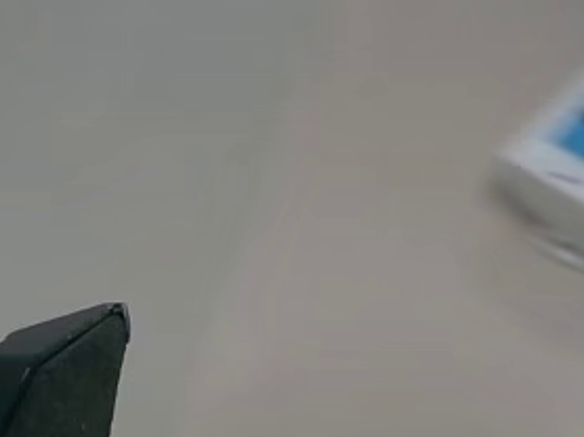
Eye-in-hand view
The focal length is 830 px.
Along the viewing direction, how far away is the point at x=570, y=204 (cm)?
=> Maybe 27.0 centimeters.
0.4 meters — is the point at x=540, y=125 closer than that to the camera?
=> Yes
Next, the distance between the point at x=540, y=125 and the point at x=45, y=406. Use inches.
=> I'd say 9.6 inches.
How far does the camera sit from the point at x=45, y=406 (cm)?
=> Roughly 7.5 centimeters.
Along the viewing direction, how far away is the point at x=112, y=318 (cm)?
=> I'd estimate 9.7 centimeters.
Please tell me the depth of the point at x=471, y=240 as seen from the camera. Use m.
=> The point at x=471, y=240 sits about 0.301 meters away.
